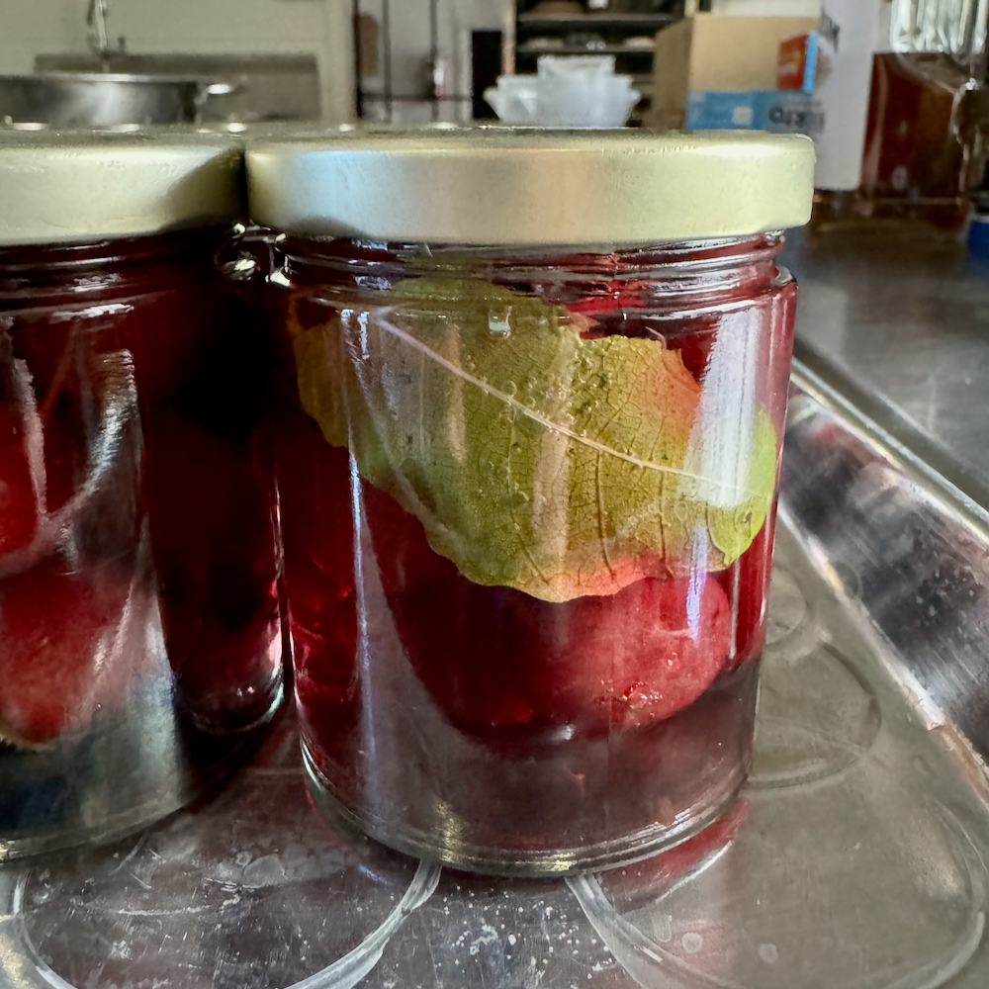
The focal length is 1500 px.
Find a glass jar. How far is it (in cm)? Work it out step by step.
Pixel: (527, 476)
Opposite edges: (521, 873), (539, 137)
Apparent size = √((539 - 521)² + (873 - 137)²) = 736 px
Real size ≈ 9.9 cm
Depth = focal length × real size / apparent size = 1500 × 9.9 / 736 = 20.2 cm
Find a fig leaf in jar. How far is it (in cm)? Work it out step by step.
Pixel: (539, 437)
Opposite edges: (294, 342), (764, 516)
Apparent size = √((764 - 294)² + (516 - 342)²) = 501 px
Real size ≈ 6.6 cm
Depth = focal length × real size / apparent size = 1500 × 6.6 / 501 = 19.8 cm
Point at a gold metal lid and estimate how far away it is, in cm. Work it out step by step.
Pixel: (532, 187)
Opposite edges: (251, 187), (813, 183)
Apparent size = √((813 - 251)² + (187 - 183)²) = 562 px
Real size ≈ 6.9 cm
Depth = focal length × real size / apparent size = 1500 × 6.9 / 562 = 18.4 cm
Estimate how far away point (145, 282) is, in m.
0.20
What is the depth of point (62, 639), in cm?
21.0
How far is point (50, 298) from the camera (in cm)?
19.6
